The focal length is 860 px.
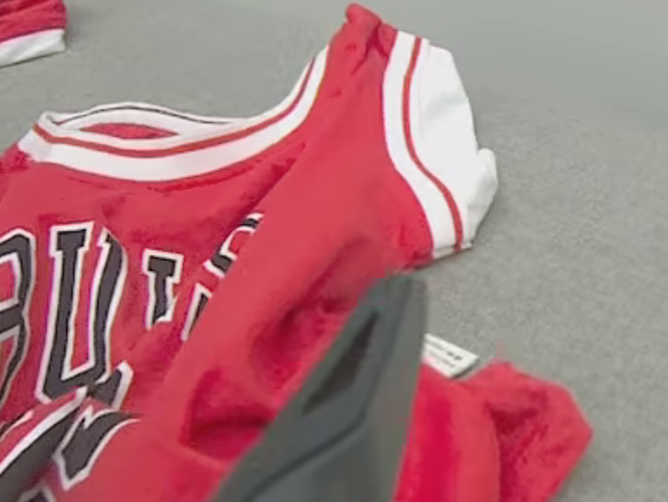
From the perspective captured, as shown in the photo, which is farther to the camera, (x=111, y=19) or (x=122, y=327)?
(x=111, y=19)

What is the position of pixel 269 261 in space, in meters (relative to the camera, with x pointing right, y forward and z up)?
(-0.018, 0.276, -0.003)

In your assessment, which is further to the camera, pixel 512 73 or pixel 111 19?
pixel 512 73

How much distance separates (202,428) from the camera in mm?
231

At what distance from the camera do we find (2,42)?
20.95 inches

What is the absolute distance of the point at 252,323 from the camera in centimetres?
25.0

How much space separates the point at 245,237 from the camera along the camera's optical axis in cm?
31.3

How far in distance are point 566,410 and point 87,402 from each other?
0.13 m

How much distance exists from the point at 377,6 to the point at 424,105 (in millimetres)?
558

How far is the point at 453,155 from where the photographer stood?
1.146 feet

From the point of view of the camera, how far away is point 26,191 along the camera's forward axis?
0.36m

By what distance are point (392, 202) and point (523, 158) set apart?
3.56 inches

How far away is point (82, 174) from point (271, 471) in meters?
0.31

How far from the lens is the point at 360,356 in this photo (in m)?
0.10

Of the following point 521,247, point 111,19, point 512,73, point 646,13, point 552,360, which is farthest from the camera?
point 512,73

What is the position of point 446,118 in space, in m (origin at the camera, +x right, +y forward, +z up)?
(0.048, 0.369, 0.057)

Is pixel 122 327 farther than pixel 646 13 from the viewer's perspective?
No

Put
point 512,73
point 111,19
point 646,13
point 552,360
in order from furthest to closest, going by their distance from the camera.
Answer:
point 512,73 > point 646,13 > point 111,19 > point 552,360

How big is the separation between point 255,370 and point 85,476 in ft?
0.15

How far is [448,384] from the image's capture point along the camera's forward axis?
23.4cm

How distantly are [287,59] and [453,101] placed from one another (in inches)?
6.03

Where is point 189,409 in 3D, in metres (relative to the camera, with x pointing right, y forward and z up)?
(-0.033, 0.227, -0.038)

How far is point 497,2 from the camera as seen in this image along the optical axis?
2.540 ft
